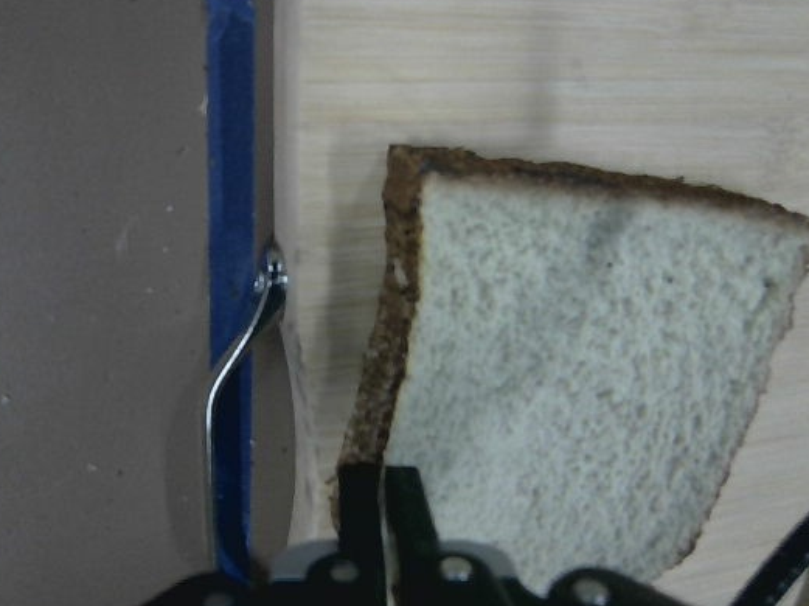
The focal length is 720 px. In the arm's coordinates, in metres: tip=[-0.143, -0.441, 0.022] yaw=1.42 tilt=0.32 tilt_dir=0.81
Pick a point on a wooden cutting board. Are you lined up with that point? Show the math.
Wooden cutting board: pixel (632, 62)
Going straight down, the gripper lands at: (345, 449)
Error right in the image ≈ 0.060 m
Error up in the image ≈ 0.095 m
Image right, in the arm's axes = (cos(yaw), sin(yaw)) = (cos(1.42), sin(1.42)) = (0.150, 0.989)
Image up, in the arm's axes = (-sin(yaw), cos(yaw)) = (-0.989, 0.150)
Move = error right × image right + error up × image up = 0.060 × (0.150, 0.989) + 0.095 × (-0.989, 0.150) = (-0.085, 0.074) m
Goal = tip + move = (-0.143, -0.441) + (-0.085, 0.074) = (-0.228, -0.367) m
Length of the move = √((-0.085)² + 0.074²) = 0.113 m
Lined up (within 0.02 m)? 0.113 ≥ 0.02, so no
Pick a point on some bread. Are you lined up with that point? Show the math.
Bread: pixel (581, 320)
Going straight down, the gripper lands at: (345, 449)
Error right in the image ≈ 0.041 m
Error up in the image ≈ 0.045 m
Image right, in the arm's axes = (cos(yaw), sin(yaw)) = (cos(1.42), sin(1.42)) = (0.150, 0.989)
Image up, in the arm's axes = (-sin(yaw), cos(yaw)) = (-0.989, 0.150)
Move = error right × image right + error up × image up = 0.041 × (0.150, 0.989) + 0.045 × (-0.989, 0.150) = (-0.038, 0.047) m
Goal = tip + move = (-0.143, -0.441) + (-0.038, 0.047) = (-0.181, -0.394) m
Length of the move = √((-0.038)² + 0.047²) = 0.060 m
Lined up (within 0.02 m)? 0.060 ≥ 0.02, so no
